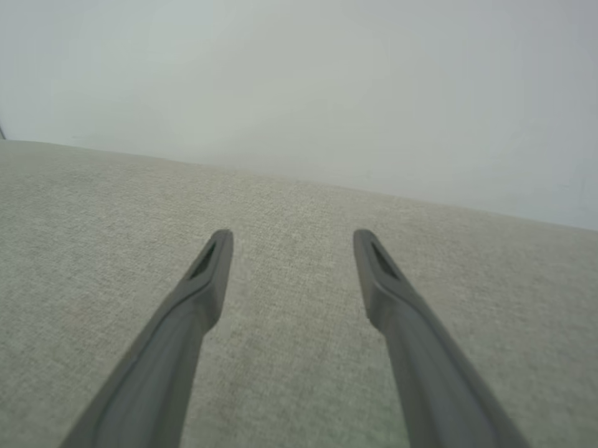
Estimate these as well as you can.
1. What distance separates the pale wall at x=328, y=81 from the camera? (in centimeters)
42.6 centimeters, roughly.
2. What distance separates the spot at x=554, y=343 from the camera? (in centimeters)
13.6 centimeters, roughly.
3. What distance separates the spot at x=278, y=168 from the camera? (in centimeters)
51.7 centimeters, roughly.
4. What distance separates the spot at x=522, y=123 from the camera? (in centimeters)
37.7 centimeters, roughly.
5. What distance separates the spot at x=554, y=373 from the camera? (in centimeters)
12.3 centimeters, roughly.
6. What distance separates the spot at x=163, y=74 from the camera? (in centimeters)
50.4 centimeters, roughly.
